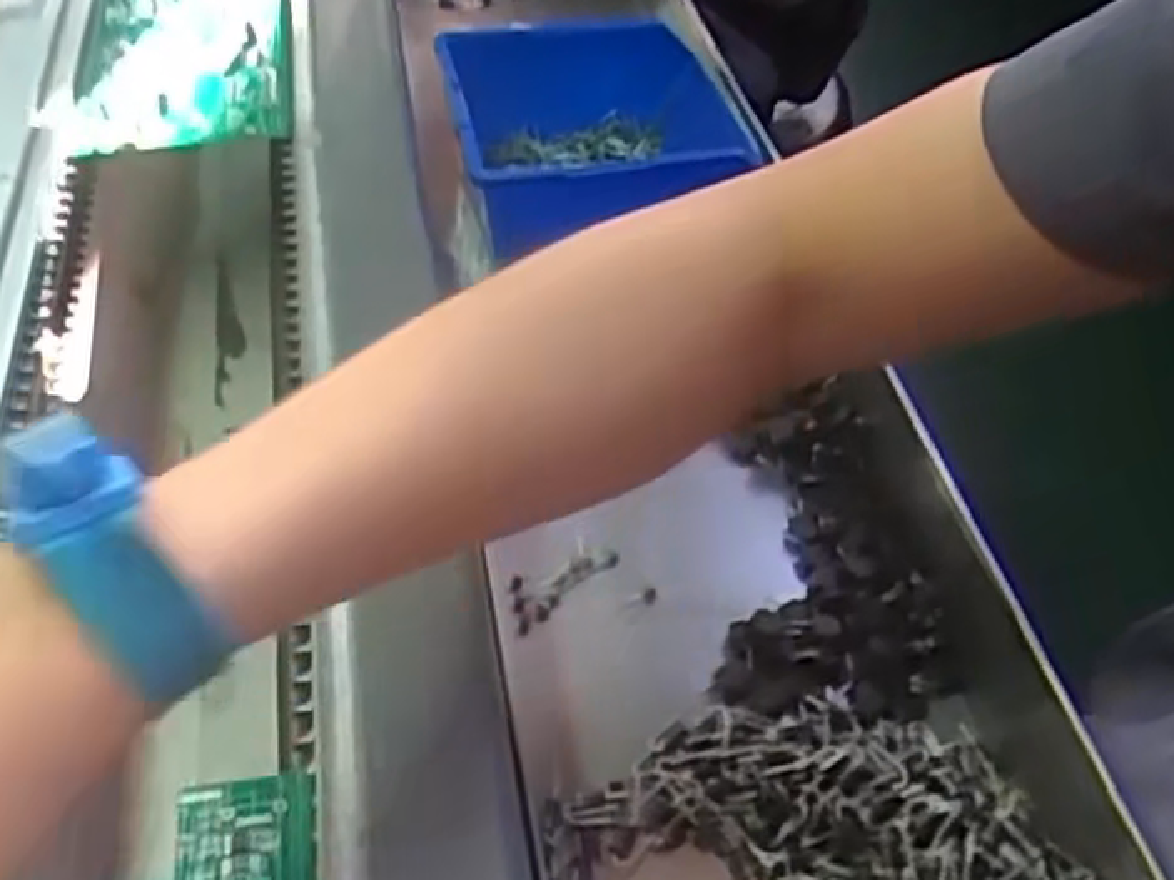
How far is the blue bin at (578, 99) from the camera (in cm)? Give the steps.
Edges: (490, 256), (762, 150)
Real size ≈ 13.1 cm
Apparent size = √((762 − 490)² + (256 − 150)²) = 292 px
Focal length ≈ 1290 px
Depth = focal length × real size / apparent size = 1290 × 13.1 / 292 = 57.9 cm
